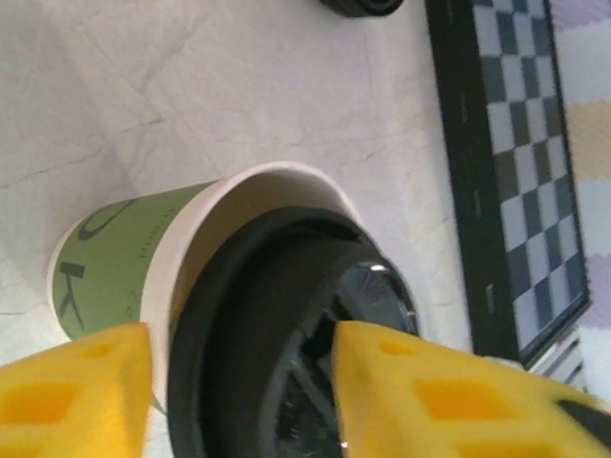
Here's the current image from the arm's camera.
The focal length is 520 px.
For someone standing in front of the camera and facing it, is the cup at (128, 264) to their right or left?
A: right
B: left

A

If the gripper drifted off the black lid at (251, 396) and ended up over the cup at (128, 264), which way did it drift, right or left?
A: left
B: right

A

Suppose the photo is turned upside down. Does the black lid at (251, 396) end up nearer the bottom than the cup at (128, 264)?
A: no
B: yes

A

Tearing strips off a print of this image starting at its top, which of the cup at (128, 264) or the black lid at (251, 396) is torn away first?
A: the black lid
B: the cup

B

